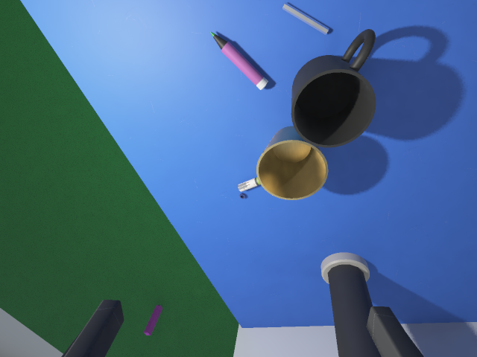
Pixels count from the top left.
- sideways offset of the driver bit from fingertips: right: 3in
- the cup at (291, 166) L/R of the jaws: right
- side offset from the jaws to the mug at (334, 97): right: 5in
